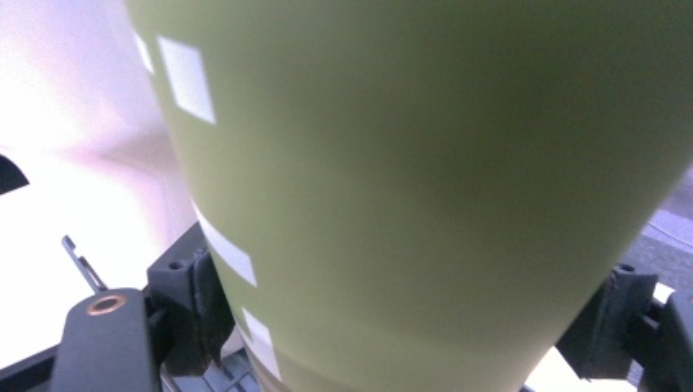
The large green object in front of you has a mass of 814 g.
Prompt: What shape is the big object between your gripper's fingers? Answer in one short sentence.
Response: It is round-sided and tapers so that it is narrower towards the bottom of the view.

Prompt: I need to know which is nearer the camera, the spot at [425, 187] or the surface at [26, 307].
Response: The spot at [425, 187]

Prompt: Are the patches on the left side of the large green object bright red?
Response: No, they're white.

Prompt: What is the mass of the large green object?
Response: 814 g

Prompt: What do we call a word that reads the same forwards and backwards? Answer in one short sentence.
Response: A word that reads the same in both directions is called a palindrome.

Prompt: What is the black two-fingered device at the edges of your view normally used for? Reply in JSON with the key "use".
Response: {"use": "gripping and holding objects"}

